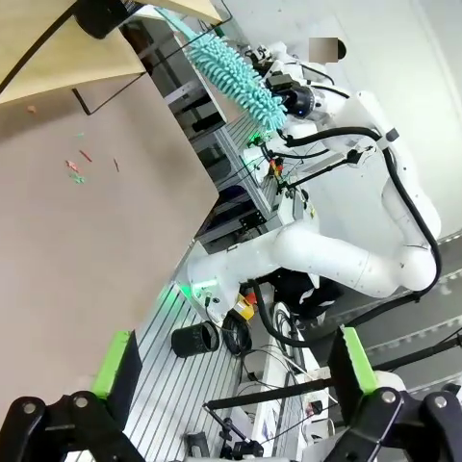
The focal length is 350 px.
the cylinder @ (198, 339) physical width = 7.5cm
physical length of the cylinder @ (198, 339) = 12.4cm
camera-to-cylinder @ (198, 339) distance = 86.4cm
